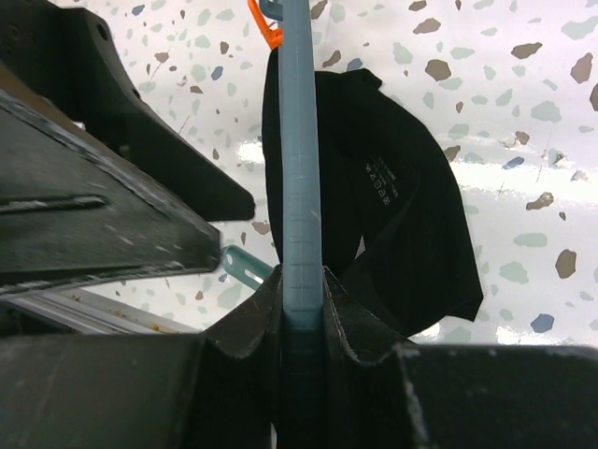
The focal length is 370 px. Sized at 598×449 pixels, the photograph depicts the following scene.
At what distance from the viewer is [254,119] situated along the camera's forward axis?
0.36 m

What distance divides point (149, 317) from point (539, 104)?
1.369 feet

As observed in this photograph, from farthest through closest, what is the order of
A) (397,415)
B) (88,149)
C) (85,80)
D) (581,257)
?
(581,257)
(85,80)
(88,149)
(397,415)

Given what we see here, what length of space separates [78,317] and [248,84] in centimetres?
34.8

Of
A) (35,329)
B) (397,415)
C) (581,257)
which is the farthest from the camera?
(35,329)

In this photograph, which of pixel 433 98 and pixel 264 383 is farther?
pixel 433 98

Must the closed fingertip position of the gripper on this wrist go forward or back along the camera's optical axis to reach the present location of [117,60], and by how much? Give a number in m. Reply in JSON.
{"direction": "forward", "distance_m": 0.026}

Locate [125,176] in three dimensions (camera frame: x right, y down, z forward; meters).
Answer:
(-0.050, -0.015, 0.101)

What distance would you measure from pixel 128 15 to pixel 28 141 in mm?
423

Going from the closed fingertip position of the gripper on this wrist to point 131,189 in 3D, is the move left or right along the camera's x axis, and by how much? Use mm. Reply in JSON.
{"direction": "left", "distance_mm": 48}

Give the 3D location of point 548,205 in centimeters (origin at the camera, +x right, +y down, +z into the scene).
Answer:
(17.6, -1.8, 26.4)

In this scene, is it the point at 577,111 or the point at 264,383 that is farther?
the point at 577,111

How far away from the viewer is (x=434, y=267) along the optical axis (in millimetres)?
284

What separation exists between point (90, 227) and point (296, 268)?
0.197 ft

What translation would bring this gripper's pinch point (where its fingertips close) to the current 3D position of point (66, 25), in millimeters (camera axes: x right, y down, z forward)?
(-105, -109, 12)

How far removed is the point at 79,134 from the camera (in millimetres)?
99

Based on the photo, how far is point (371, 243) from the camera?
0.30m

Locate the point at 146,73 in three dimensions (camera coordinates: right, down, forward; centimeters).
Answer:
(-18.2, -17.8, 41.4)

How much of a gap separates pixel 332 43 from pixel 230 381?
342mm

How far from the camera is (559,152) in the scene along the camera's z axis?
0.26 meters

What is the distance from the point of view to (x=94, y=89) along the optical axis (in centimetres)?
16.5

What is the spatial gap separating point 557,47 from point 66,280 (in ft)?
1.09

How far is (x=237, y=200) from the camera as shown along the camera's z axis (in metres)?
0.18

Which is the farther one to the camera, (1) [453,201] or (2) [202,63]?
(2) [202,63]

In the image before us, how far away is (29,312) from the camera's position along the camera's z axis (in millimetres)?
469

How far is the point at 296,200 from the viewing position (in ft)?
0.34

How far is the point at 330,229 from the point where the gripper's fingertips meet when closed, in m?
0.16
